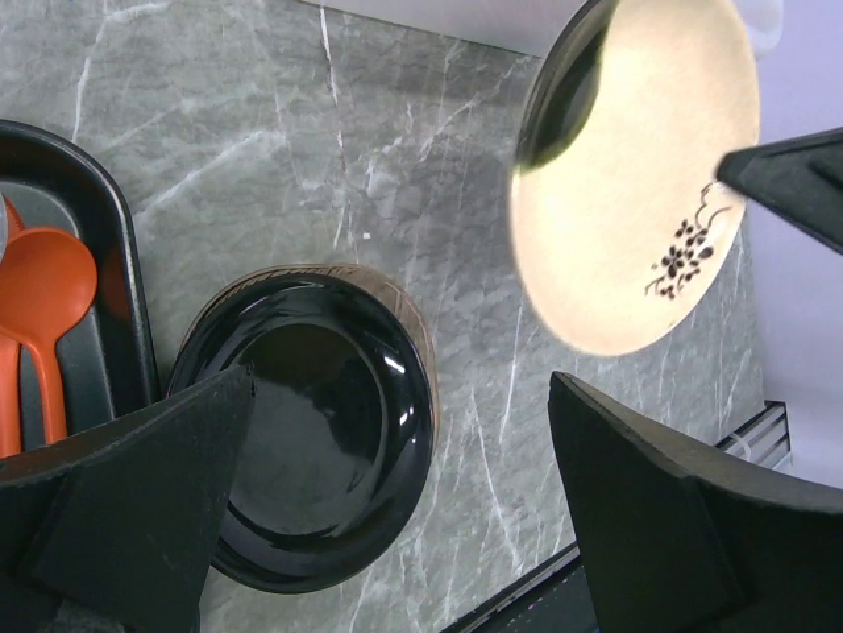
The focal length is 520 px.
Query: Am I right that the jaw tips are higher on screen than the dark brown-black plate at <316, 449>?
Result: yes
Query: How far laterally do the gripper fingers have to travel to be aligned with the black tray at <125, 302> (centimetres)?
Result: left: 11.6
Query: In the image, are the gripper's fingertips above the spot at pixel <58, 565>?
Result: yes
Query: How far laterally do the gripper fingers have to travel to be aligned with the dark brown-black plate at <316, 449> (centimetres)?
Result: left: 4.8
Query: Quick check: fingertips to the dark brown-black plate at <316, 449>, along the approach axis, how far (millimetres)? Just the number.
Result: 37
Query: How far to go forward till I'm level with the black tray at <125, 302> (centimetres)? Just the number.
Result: 5.6
